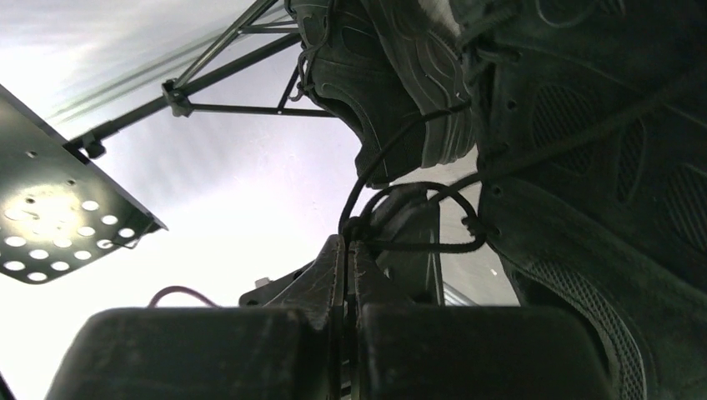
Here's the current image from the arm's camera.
Please report the distance between the lens and the spot at pixel [310, 51].
Answer:
28.4 cm or so.
the spot at pixel [221, 58] further than 30 cm from cam
Return a boolean.
Answer:
true
Check whether the distance from the camera to the spot at pixel [207, 117] is below 130 cm. Return a boolean.
Answer:
true
Which would the camera see as farther away: the spot at pixel [646, 197] or the spot at pixel [261, 344]?
Answer:
That's the spot at pixel [646, 197].
How far off is the spot at pixel [532, 107] from whoever took this picture?
Answer:
12.0 cm, roughly.
Distance from camera to the spot at pixel [558, 146]: does it exceed 7.1 cm? Return a boolean.
Answer:
true
Compute the norm of the vector from the spot at pixel [646, 197] to the spot at pixel [261, 344].
Answer:
My estimate is 12.4 cm.
What distance separates the spot at pixel [207, 117] from the spot at pixel [532, 107]?
Answer:
Best guess: 79.0 cm.
